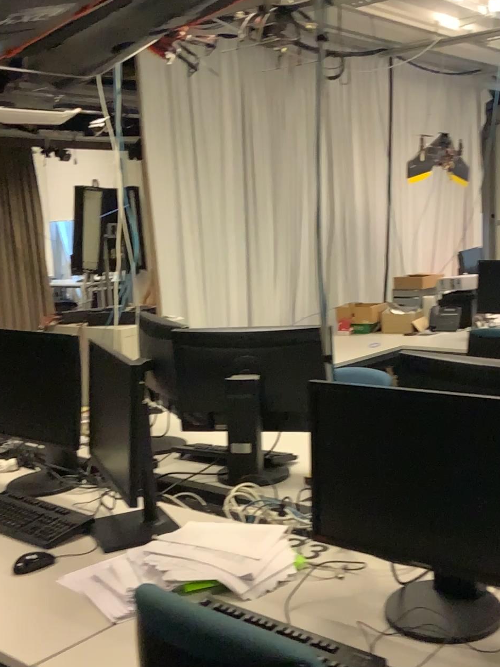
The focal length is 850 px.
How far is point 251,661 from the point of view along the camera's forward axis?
106 centimetres

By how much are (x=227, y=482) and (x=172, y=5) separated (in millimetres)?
1442

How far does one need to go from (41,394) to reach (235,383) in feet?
2.18

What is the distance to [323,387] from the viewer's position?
6.00ft

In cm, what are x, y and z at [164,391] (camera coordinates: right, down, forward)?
(-29, 20, 292)

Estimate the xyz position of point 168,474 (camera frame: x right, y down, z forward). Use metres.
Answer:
(-0.27, 0.46, 2.79)

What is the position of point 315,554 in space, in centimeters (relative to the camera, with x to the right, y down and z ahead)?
(16, 55, 209)

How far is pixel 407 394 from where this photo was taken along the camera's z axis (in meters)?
1.71

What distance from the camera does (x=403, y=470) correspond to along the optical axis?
5.62ft

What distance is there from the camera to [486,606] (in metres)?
1.73

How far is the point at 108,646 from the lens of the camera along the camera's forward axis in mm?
1707

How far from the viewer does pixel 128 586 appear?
6.47 ft

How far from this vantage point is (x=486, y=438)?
5.20 ft

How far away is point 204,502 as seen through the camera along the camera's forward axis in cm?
256
